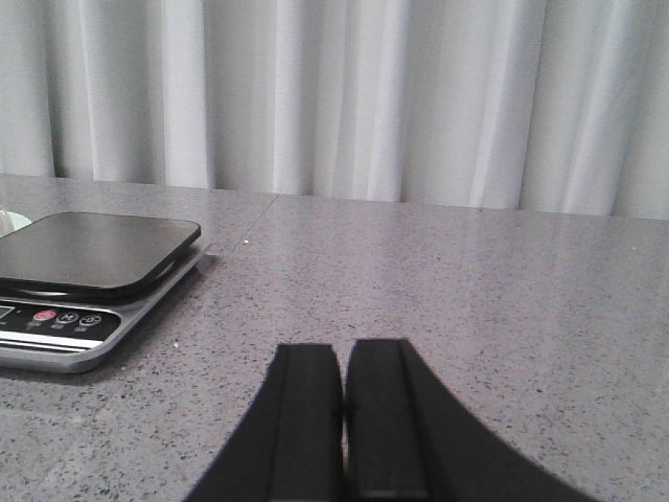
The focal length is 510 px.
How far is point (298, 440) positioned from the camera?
75 mm

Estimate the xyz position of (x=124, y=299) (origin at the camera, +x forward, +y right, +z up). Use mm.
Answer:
(340, -136, -40)

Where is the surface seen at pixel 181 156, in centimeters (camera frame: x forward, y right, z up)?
(74.2, -21.6, 11.9)

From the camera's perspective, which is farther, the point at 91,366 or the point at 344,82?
the point at 344,82

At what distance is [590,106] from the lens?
2.120 feet

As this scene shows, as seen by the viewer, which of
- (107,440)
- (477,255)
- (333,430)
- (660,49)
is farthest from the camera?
(660,49)

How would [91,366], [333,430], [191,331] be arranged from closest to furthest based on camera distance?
1. [333,430]
2. [91,366]
3. [191,331]

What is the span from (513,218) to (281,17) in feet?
1.29

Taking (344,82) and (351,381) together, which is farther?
(344,82)

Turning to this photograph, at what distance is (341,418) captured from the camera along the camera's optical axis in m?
0.09

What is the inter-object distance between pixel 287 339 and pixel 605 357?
21.1 centimetres

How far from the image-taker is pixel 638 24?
606mm

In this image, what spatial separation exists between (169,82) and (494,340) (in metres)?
0.57

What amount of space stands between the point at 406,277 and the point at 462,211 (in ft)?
0.86

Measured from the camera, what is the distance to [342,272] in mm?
464

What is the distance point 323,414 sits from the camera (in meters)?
0.08

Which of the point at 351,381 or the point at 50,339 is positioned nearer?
the point at 351,381

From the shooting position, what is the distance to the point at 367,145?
0.72 meters

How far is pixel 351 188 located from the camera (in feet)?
2.44

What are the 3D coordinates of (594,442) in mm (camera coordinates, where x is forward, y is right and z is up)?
(263, 133, -103)

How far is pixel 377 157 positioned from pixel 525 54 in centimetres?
22.3

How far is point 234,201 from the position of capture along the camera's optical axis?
0.69 metres

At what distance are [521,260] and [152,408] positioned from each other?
37.9 cm
